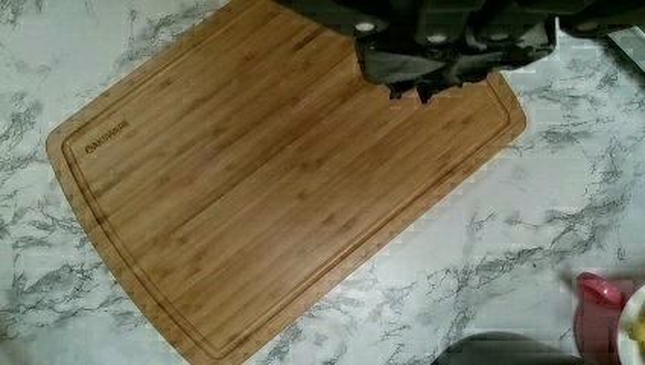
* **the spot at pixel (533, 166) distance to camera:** 18.8 inches.
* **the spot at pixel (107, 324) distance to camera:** 17.7 inches.
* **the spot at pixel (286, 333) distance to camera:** 17.6 inches.
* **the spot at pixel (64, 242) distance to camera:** 18.2 inches.
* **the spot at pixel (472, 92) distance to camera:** 18.6 inches.
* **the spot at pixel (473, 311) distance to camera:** 17.9 inches.
